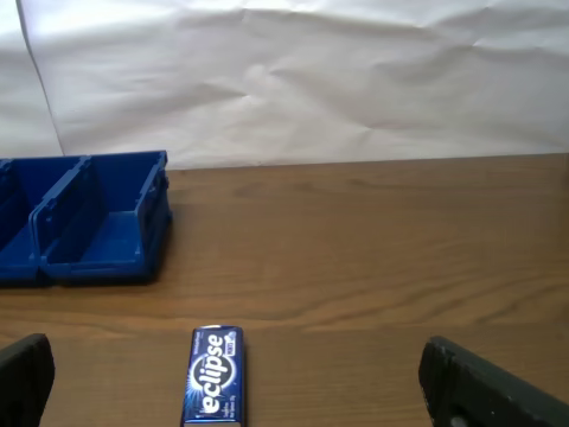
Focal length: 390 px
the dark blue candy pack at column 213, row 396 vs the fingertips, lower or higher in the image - Lower.
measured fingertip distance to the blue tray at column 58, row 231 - 0.33 metres.
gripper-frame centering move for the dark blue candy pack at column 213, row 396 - Left 0.02 metres and down 0.14 metres.
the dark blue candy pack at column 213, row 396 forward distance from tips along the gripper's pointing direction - 0.09 metres.
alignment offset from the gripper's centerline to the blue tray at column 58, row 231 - Left 0.18 metres and down 0.12 metres.
